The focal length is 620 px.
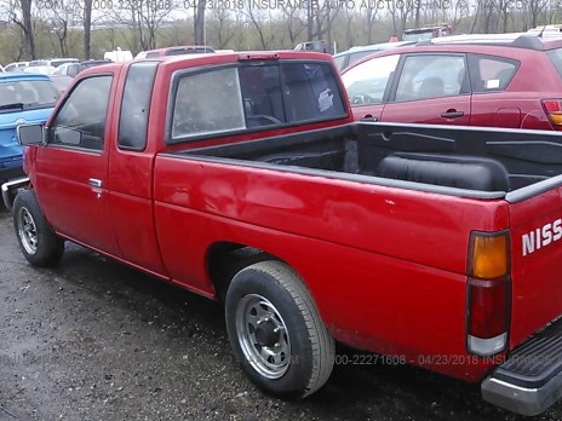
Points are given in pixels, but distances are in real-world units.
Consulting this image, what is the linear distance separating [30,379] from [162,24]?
1707 inches

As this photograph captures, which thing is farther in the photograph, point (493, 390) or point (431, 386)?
point (431, 386)

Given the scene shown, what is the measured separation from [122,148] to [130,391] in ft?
4.99

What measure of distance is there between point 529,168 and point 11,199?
492cm

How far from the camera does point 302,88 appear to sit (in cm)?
456

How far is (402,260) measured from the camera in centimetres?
247

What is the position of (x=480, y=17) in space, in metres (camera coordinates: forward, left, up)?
(40.76, -13.20, 12.80)

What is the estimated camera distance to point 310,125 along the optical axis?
4.56 metres

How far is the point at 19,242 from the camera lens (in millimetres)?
5936

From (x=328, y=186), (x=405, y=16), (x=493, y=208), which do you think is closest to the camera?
(x=493, y=208)

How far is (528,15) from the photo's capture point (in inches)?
1550

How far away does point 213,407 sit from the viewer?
11.1ft

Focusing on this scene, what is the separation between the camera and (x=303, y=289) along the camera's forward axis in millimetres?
3089

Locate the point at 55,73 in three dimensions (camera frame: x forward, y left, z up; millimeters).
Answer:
(23501, 8254, 5036)

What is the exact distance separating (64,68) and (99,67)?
22004 millimetres

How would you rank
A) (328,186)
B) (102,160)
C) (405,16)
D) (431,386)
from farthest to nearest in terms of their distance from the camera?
(405,16)
(102,160)
(431,386)
(328,186)

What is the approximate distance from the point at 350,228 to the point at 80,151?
8.66 ft

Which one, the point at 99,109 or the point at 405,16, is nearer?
the point at 99,109

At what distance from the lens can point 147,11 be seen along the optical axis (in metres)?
40.3

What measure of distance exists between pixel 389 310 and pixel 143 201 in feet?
6.36

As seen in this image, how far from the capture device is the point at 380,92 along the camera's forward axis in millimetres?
7236

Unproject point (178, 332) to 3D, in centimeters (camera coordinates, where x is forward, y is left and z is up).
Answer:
(431, 70, -83)

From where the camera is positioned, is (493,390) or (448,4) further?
(448,4)
